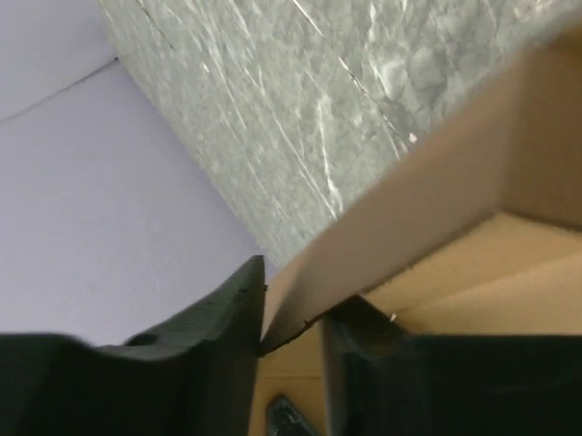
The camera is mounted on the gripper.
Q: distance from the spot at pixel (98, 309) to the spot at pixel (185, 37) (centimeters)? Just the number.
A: 47.0
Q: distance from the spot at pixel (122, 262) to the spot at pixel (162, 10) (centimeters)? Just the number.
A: 42.8
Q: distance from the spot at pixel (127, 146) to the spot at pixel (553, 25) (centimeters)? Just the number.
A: 71.1
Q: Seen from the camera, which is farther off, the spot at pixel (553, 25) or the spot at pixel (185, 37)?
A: spot at pixel (185, 37)
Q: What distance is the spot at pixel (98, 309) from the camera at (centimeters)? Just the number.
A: 66.7
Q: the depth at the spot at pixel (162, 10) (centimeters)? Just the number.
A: 40.1
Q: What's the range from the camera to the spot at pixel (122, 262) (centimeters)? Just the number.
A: 68.9
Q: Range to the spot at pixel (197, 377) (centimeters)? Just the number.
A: 6.3
